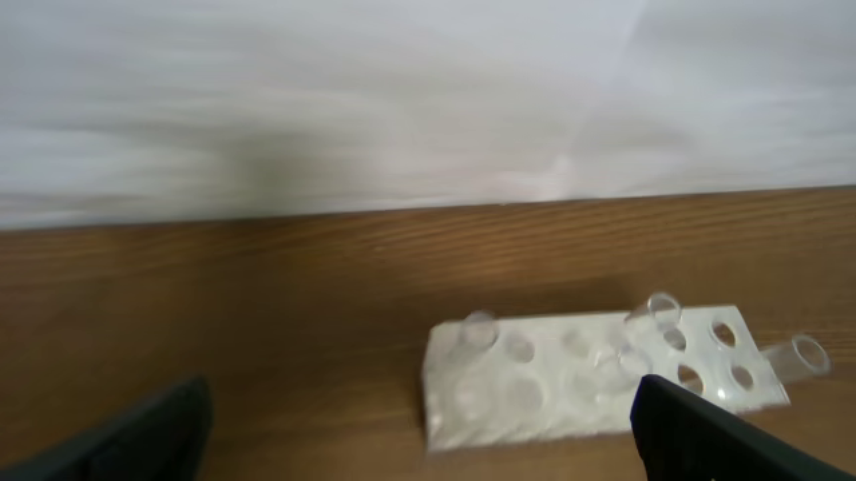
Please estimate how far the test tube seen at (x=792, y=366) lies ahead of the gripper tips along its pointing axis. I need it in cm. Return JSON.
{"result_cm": 18.1}

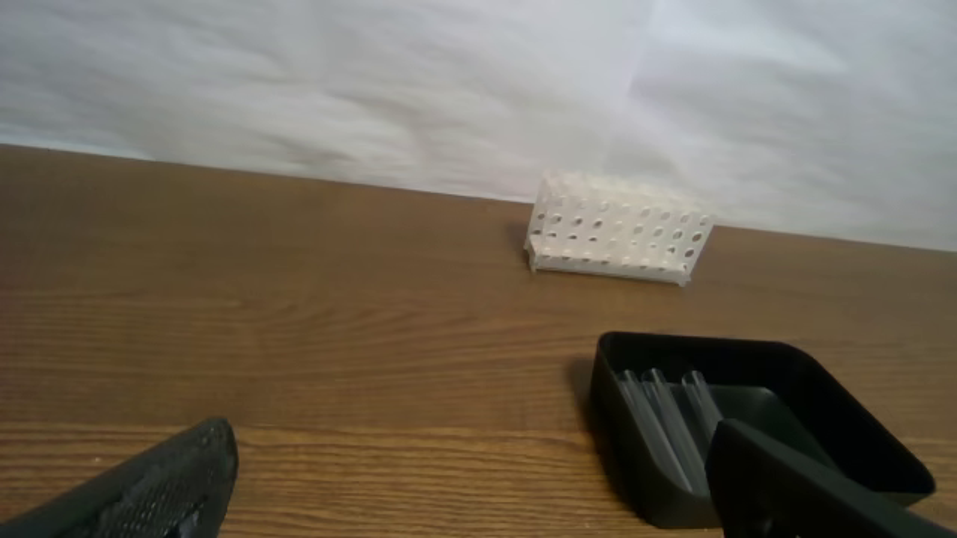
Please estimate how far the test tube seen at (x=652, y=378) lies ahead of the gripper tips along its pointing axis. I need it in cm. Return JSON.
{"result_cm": 22.8}

